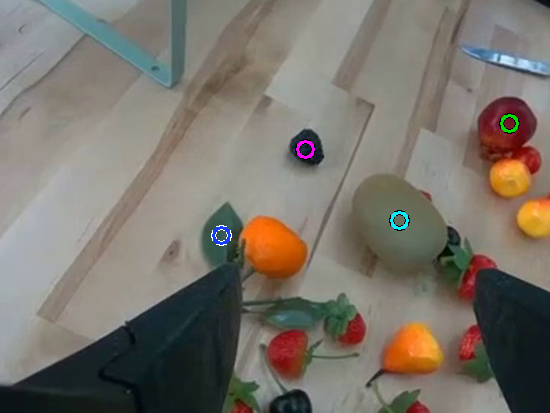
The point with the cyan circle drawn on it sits 8.4 inches from the gripper's fingertips.
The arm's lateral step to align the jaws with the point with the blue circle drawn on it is 2.9 inches to the left.
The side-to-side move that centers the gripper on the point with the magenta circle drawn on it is 0.8 inches to the left.
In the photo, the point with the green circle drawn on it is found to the right of the gripper.
